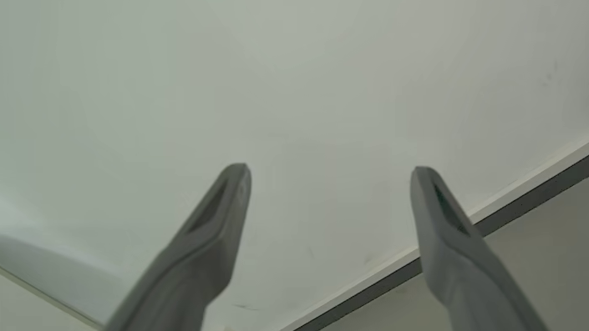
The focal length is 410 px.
Q1. Give me the range from the camera to the spot at pixel (149, 29). (in inches)
A1. 25.4 in

Q2. Compare the spot at pixel (438, 278) with the spot at pixel (187, 57): which one is closer to the camera?
A2. the spot at pixel (438, 278)

Q3. Estimate the distance that separates the spot at pixel (187, 57) and the spot at pixel (209, 156). (in inches)
A3. 7.5 in

Q4. I'd like to know how much farther the spot at pixel (209, 156) is than the spot at pixel (490, 328) from where the camera is. (in inches)
A4. 27.8 in

